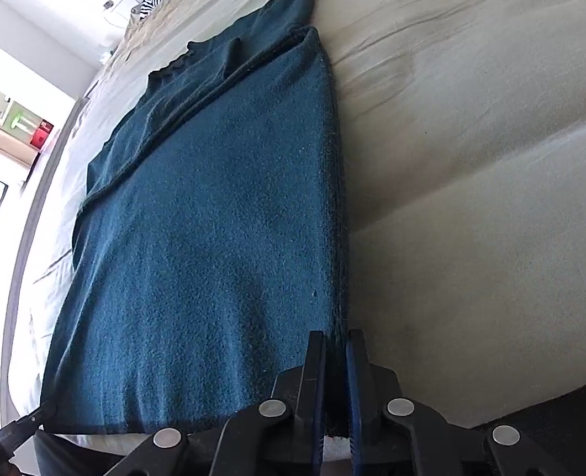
How far from the camera would you say the spot at (175, 24) is? Measure in cm.
Answer: 75.0 cm.
How far from the camera would you say the spot at (427, 433) is? Measure in cm.
Answer: 6.1 cm.
How far from the camera would you say the spot at (330, 294) is? Measure in cm.
Answer: 14.8 cm.
